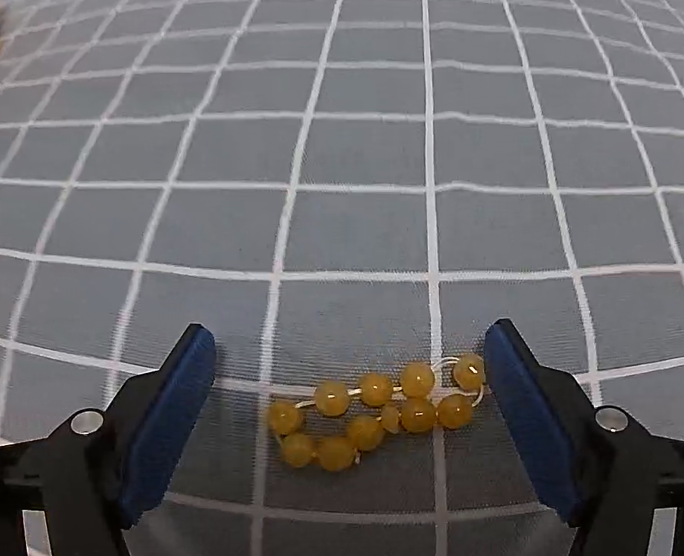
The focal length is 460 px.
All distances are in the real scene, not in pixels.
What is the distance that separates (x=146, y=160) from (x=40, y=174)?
5.7cm

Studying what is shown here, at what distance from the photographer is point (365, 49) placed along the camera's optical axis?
0.202 m

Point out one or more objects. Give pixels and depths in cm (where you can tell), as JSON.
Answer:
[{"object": "bead bracelet", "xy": [375, 411]}, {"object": "bed sheet", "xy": [427, 65], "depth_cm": 19.4}]

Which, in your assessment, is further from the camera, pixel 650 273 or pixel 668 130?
pixel 668 130

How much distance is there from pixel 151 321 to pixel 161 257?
0.080ft

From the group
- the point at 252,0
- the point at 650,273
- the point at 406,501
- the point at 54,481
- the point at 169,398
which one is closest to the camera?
the point at 54,481

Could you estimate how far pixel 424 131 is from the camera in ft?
0.570

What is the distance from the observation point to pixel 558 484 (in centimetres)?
7.0

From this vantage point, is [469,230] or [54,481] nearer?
[54,481]

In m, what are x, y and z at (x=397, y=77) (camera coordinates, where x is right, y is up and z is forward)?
(0.025, 0.090, 0.191)

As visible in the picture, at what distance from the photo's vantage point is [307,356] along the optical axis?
0.134m

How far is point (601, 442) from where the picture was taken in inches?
2.75

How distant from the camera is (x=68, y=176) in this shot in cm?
17.1

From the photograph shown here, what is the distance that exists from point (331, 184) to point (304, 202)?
0.012 meters

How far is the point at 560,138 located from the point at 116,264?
182mm

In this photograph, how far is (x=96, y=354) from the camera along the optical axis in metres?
0.135

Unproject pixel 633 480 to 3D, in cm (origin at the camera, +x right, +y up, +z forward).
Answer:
(4.7, -3.5, 5.9)

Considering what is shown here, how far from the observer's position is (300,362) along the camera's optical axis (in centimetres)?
13.3
